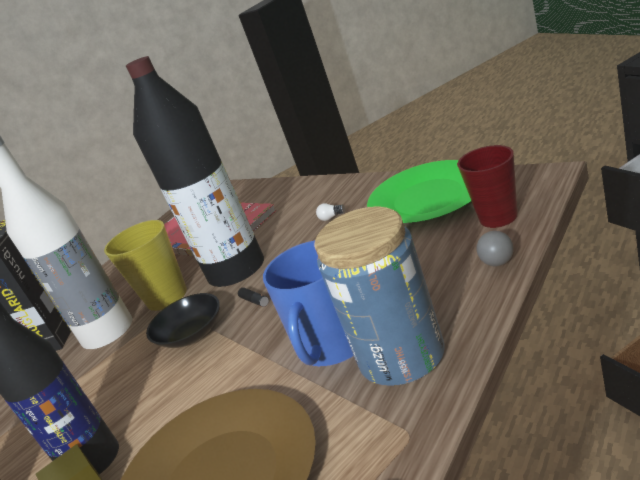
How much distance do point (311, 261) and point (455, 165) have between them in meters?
0.337

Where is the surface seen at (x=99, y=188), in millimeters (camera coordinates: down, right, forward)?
(-262, -1120, 3265)

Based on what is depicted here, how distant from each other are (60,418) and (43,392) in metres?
0.033

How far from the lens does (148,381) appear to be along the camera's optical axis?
75.3 centimetres

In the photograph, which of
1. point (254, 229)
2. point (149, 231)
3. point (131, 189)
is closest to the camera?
point (149, 231)

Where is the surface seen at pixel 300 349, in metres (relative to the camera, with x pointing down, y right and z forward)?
(0.105, -0.019, 0.617)

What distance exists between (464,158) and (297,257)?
24.9cm

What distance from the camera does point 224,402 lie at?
0.650 metres

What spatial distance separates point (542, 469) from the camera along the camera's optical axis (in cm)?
153.5

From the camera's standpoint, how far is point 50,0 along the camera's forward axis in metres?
2.921

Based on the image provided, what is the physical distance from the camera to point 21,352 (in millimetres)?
580

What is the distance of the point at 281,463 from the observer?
56.8cm

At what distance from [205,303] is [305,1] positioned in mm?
2999

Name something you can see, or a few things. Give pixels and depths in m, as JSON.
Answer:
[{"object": "battery", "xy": [253, 297], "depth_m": 0.811}, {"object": "bulb", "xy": [329, 211], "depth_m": 0.938}]

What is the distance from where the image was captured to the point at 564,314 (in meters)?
1.957

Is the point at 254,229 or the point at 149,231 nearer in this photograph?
the point at 149,231

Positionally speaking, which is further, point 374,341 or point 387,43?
point 387,43

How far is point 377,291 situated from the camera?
0.552 m
